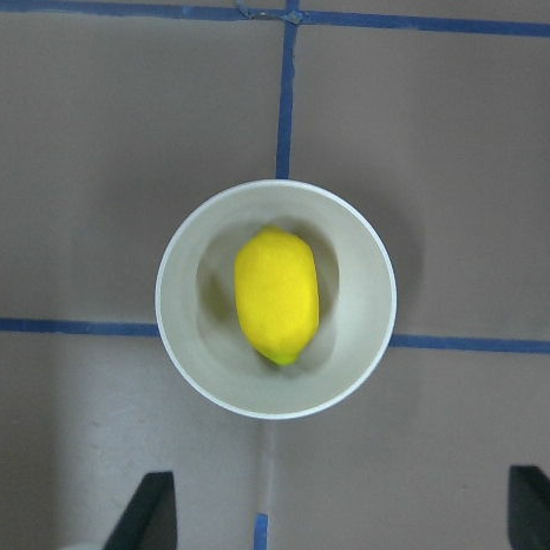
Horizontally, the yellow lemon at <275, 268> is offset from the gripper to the left.
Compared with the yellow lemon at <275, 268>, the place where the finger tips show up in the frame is lower.
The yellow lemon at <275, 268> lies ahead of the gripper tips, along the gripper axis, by 0.201 meters.
